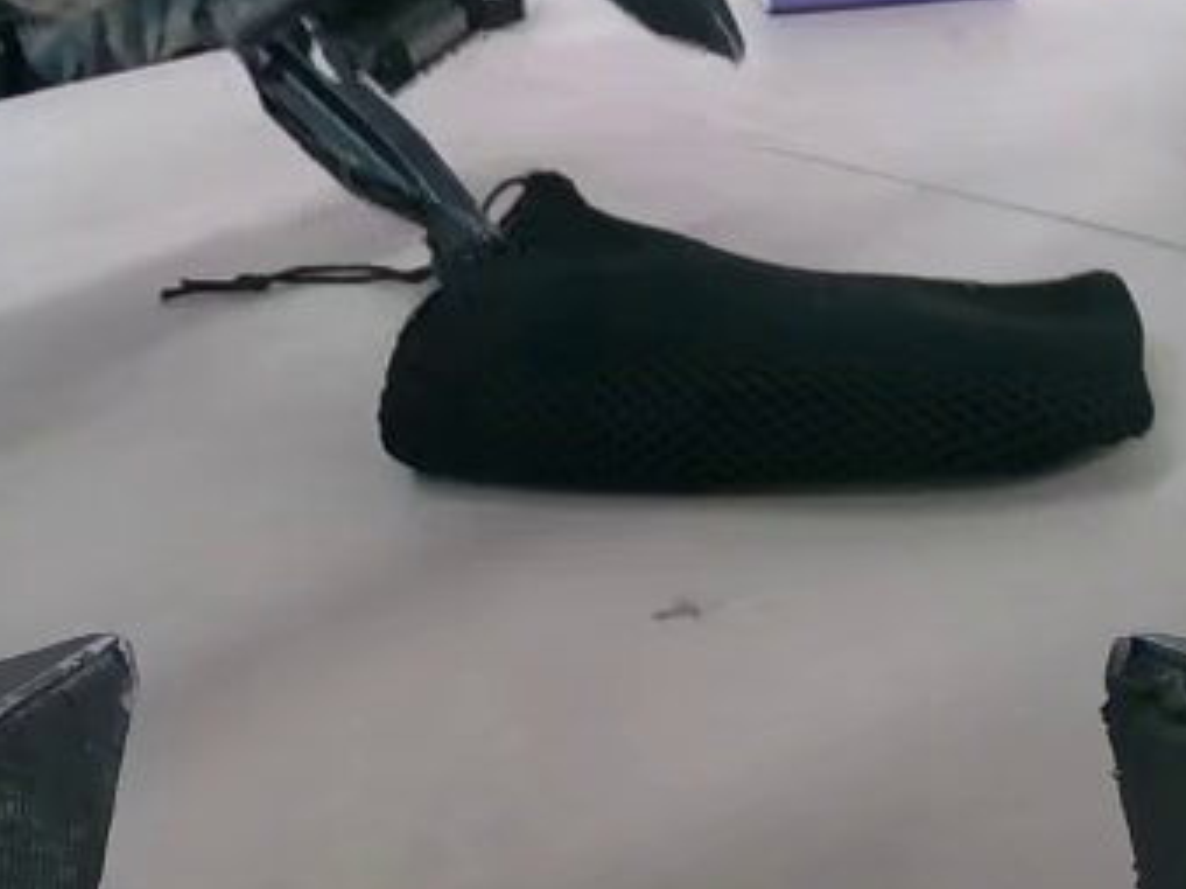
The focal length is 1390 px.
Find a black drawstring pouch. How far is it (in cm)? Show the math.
Location: (572, 383)
Edges: (409, 321), (1145, 378)
Span in pixels = √((1145 - 409)² + (378 - 321)²) = 738 px
Physical span ≈ 14.6 cm
Depth = focal length × physical span / span in pixels = 1390 × 14.6 / 738 = 27.5 cm
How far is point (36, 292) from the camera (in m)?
0.422
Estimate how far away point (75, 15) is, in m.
0.351
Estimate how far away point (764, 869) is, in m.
0.184
